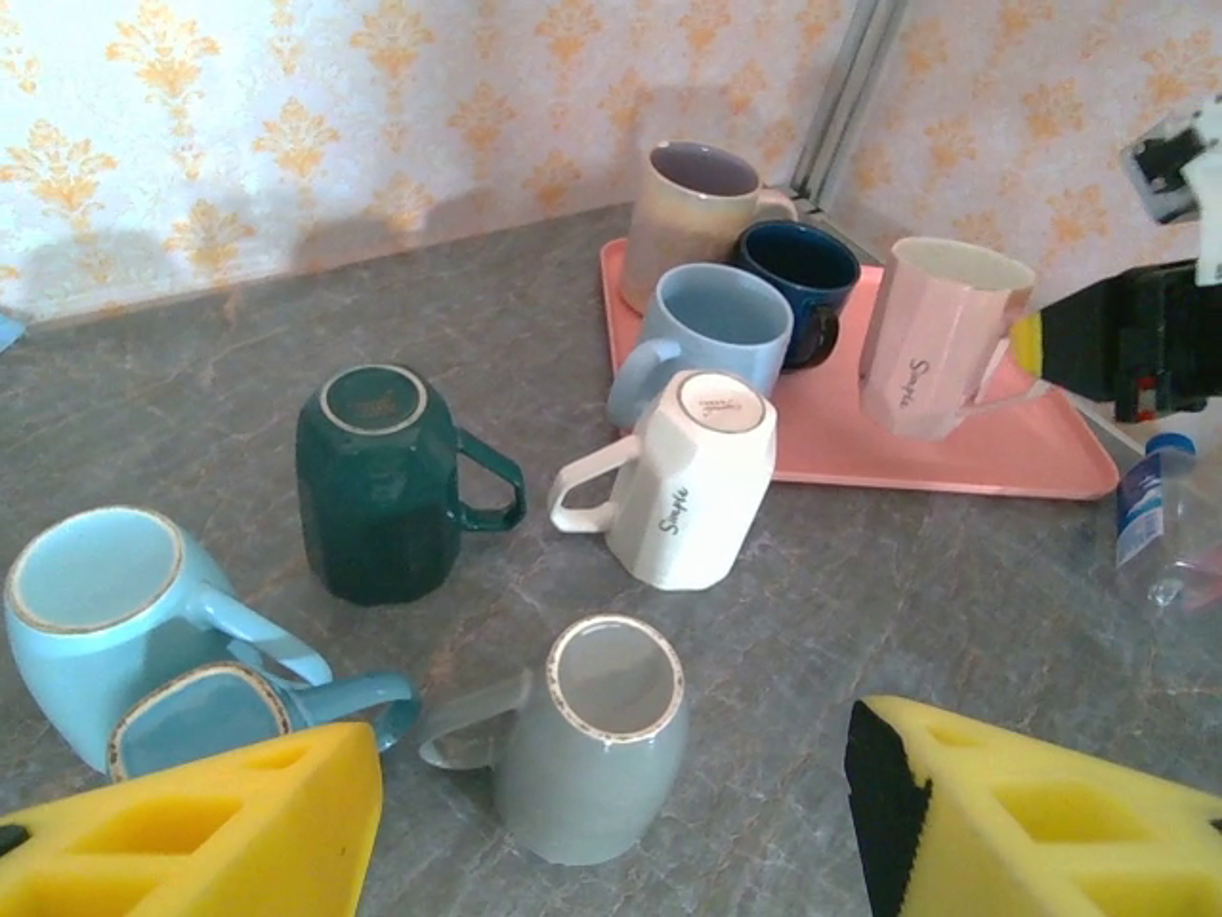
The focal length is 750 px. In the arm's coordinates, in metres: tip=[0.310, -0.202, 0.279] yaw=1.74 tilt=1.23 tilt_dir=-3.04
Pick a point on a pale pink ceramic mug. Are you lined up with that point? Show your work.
Pale pink ceramic mug: pixel (951, 297)
Going straight down, the gripper lands: below the picture
Offset right in the picture ≈ 0.214 m
Offset up in the picture ≈ 0.318 m
Picture right, in the arm's axes = (cos(yaw), sin(yaw)) = (cos(1.74), sin(1.74)) = (-0.168, 0.986)
Picture up, in the arm's axes = (-sin(yaw), cos(yaw)) = (-0.986, -0.168)
Move = offset right × picture right + offset up × picture up = 0.214 × (-0.168, 0.986) + 0.318 × (-0.986, -0.168) = (-0.349, 0.158) m
Goal = tip + move = (0.310, -0.202) + (-0.349, 0.158) = (-0.039, -0.044) m
Distance to move = √((-0.349)² + 0.158²) = 0.383 m
Lined up (within 0.02 m)? 0.383 ≥ 0.02, so no
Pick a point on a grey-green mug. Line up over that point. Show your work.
Grey-green mug: pixel (587, 759)
Going straight down, the gripper lands: below the picture
Offset right in the picture ≈ 0.024 m
Offset up in the picture ≈ 0.070 m
Picture right, in the arm's axes = (cos(yaw), sin(yaw)) = (cos(1.74), sin(1.74)) = (-0.168, 0.986)
Picture up, in the arm's axes = (-sin(yaw), cos(yaw)) = (-0.986, -0.168)
Move = offset right × picture right + offset up × picture up = 0.024 × (-0.168, 0.986) + 0.070 × (-0.986, -0.168) = (-0.073, 0.012) m
Goal = tip + move = (0.310, -0.202) + (-0.073, 0.012) = (0.237, -0.190) m
Distance to move = √((-0.073)² + 0.012²) = 0.074 m
Lined up already (within 0.02 m)? 0.074 ≥ 0.02, so no
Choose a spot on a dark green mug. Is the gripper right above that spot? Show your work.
Dark green mug: pixel (388, 516)
Going straight down, the gripper lands: below the picture
Offset right in the picture ≈ -0.069 m
Offset up in the picture ≈ 0.183 m
Picture right, in the arm's axes = (cos(yaw), sin(yaw)) = (cos(1.74), sin(1.74)) = (-0.168, 0.986)
Picture up, in the arm's axes = (-sin(yaw), cos(yaw)) = (-0.986, -0.168)
Move = offset right × picture right + offset up × picture up = -0.069 × (-0.168, 0.986) + 0.183 × (-0.986, -0.168) = (-0.169, -0.099) m
Goal = tip + move = (0.310, -0.202) + (-0.169, -0.099) = (0.141, -0.301) m
Distance to move = √((-0.169)² + (-0.099)²) = 0.196 m
Lined up (within 0.02 m)? 0.196 ≥ 0.02, so no
